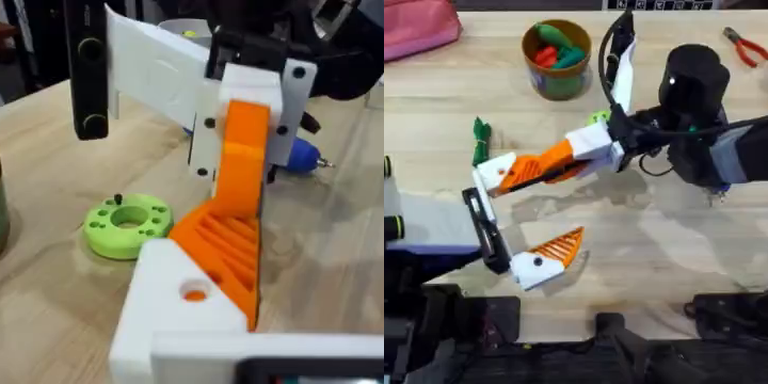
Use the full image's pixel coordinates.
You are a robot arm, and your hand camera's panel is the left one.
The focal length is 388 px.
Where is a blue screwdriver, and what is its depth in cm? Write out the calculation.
Position in the image: (300, 157)
Edges: (305, 173), (317, 148)
Span in pixels = √((317 - 305)² + (173 - 148)²) = 28 px
Actual span ≈ 3.5 cm
Depth = focal length · actual span / span in pixels = 388 · 3.5 / 28 = 48.5 cm
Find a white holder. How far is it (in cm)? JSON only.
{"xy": [172, 319], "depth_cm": 12.1}
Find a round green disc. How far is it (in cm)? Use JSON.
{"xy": [127, 222], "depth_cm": 42.0}
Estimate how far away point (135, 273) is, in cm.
13.8
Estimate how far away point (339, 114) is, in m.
0.697
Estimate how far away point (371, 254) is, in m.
0.410
